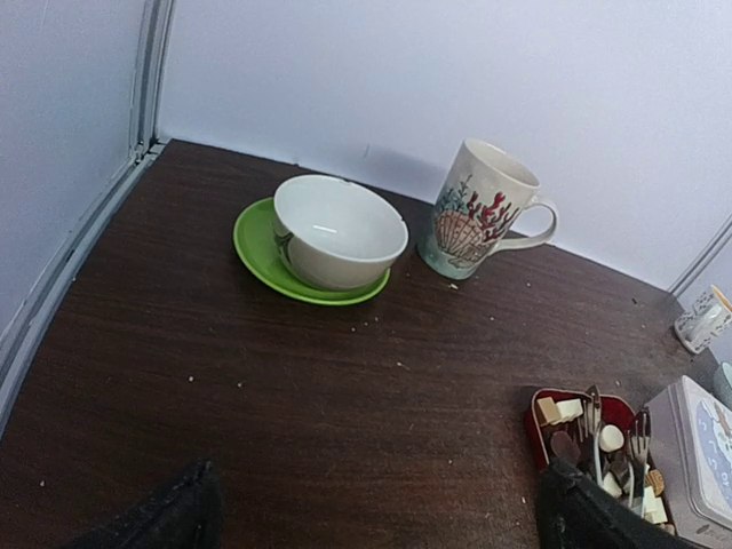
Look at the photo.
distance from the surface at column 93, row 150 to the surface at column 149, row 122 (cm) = 13.4
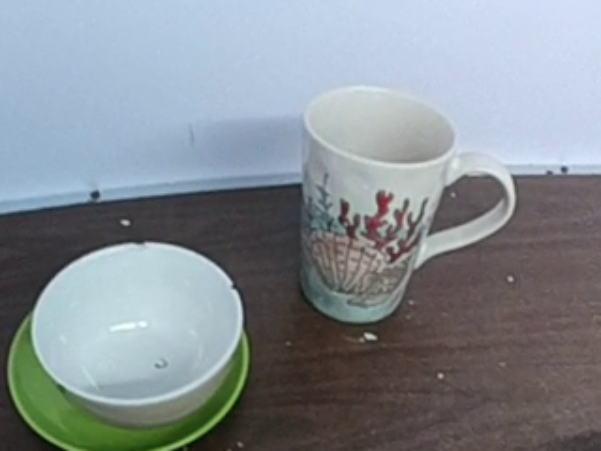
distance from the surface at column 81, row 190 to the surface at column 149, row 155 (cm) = 7.0
